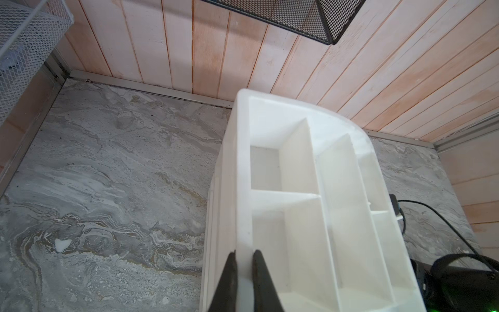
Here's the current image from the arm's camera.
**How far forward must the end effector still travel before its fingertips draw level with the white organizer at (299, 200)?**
6.1 cm along the approach axis.

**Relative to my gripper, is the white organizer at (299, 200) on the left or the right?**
Right.

